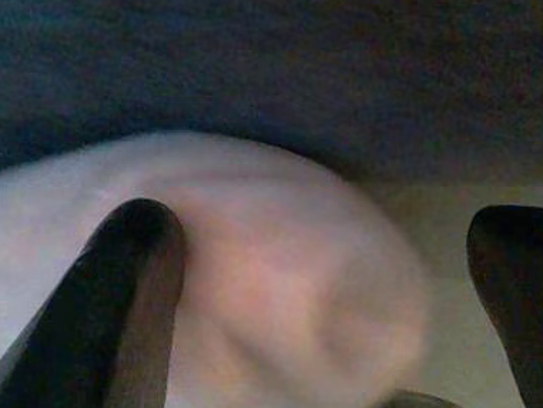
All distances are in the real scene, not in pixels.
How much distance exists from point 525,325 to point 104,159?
0.276ft

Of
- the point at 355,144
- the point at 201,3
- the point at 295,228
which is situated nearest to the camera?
the point at 201,3

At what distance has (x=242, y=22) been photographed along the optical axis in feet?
0.285

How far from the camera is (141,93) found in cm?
10.9

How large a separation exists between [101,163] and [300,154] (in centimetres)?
4.5

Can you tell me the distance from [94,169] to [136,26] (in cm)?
3.8

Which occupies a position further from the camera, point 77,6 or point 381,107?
point 381,107

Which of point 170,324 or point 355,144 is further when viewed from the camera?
point 355,144

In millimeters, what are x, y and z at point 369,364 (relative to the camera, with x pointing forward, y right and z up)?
(111, 19, -31)

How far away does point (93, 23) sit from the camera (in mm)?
88

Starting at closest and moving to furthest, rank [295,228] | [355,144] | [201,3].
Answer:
[201,3]
[295,228]
[355,144]

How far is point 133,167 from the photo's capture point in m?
0.113

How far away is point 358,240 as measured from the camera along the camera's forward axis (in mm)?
109

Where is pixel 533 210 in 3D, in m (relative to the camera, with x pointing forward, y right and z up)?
(0.090, 0.041, -0.001)

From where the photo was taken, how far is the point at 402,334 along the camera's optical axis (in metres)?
0.115

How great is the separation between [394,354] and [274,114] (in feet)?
0.175

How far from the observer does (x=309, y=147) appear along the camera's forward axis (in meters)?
0.130

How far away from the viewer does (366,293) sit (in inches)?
4.30

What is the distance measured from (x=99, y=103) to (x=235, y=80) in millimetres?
30

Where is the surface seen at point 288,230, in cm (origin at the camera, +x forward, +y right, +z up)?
(10.5, 0.3, -0.5)

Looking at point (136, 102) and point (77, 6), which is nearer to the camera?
point (77, 6)

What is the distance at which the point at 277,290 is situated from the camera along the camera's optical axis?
0.102 m

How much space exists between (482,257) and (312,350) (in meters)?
0.034
